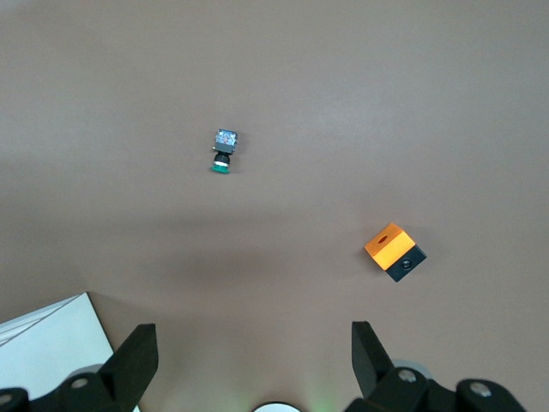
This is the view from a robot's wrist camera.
Q1. How far away from the viewer does pixel column 395, row 110 sit (centimeters)?
A1. 61.2 centimetres

Q2. How far into the scene is pixel column 87, row 177, counting from the camera (centimeters)?
A2. 66.3 centimetres

Q3. Quick one: depth of pixel column 315, row 314 (centimeters)?
A3. 68.3 centimetres

Q4. Guess how far pixel column 208, row 204 is from the lens. [centimeters]
A4. 65.9 centimetres

Q5. How far back from the lens is pixel column 461, row 266 (centimeters)?
A5. 65.0 centimetres

Q6. Need the farther of pixel column 285, row 367 and pixel column 415, row 27 from the camera.
A6. pixel column 285, row 367

